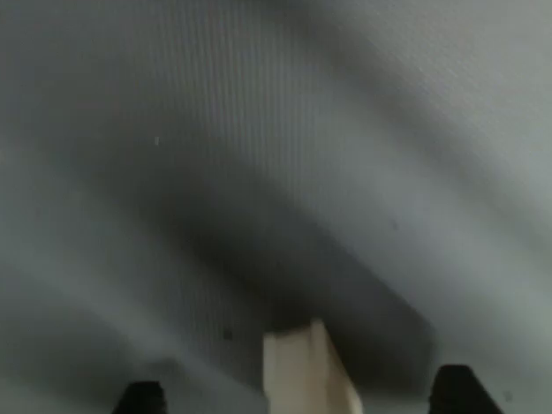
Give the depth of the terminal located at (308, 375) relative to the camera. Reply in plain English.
Roughly 3.6 inches from the viewpoint.
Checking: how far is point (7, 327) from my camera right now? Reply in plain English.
4.0 inches.
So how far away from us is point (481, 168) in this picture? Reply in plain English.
About 3.4 inches from the camera.
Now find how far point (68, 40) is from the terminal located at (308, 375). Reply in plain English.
About 2.5 inches, straight-line.
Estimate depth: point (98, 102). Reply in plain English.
About 3.2 inches from the camera.
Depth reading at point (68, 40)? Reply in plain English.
Somewhere near 3.0 inches.
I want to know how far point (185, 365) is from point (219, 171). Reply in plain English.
Close to 1.7 inches.
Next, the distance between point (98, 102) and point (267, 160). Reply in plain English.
Somewhere around 1.1 inches.
